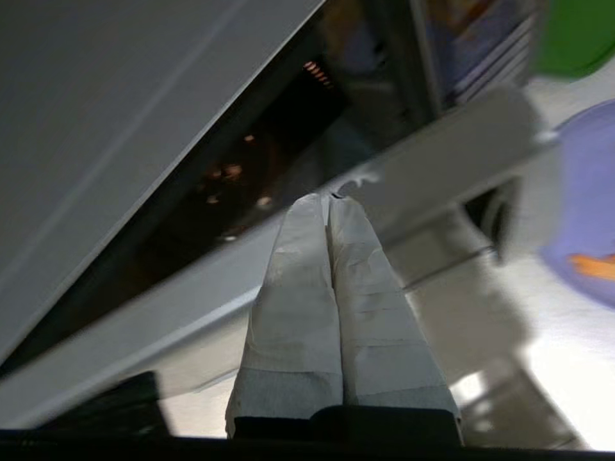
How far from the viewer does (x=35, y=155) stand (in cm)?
26.8

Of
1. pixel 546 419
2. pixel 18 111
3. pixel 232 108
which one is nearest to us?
pixel 232 108

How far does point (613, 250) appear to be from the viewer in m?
0.38

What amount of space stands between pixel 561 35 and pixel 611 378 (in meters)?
0.33

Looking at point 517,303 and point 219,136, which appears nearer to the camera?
point 219,136

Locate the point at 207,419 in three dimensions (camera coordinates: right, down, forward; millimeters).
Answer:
(-120, 226, 486)

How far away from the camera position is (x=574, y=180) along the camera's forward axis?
0.40 meters

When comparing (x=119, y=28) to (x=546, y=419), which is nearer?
(x=119, y=28)

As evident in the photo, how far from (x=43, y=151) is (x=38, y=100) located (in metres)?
0.04

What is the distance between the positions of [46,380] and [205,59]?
20.3 cm

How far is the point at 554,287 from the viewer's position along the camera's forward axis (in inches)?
15.60

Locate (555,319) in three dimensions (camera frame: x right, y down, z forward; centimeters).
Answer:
(22.9, 8.3, 39.3)

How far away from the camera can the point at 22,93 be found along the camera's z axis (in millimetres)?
288

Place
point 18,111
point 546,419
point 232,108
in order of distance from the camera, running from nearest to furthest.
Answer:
point 232,108 → point 18,111 → point 546,419

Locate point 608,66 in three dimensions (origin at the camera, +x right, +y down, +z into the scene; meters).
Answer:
(0.284, -0.155, 0.404)

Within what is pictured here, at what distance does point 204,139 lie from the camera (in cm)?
22.2

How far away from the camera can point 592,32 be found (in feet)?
1.35

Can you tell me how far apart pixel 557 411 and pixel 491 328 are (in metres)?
0.09

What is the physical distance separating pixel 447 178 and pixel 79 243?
20.6cm

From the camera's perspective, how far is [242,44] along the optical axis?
21.8 centimetres

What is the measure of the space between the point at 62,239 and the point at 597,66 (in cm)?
47.9

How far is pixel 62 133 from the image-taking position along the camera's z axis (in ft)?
0.86

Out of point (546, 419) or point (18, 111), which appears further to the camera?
point (546, 419)
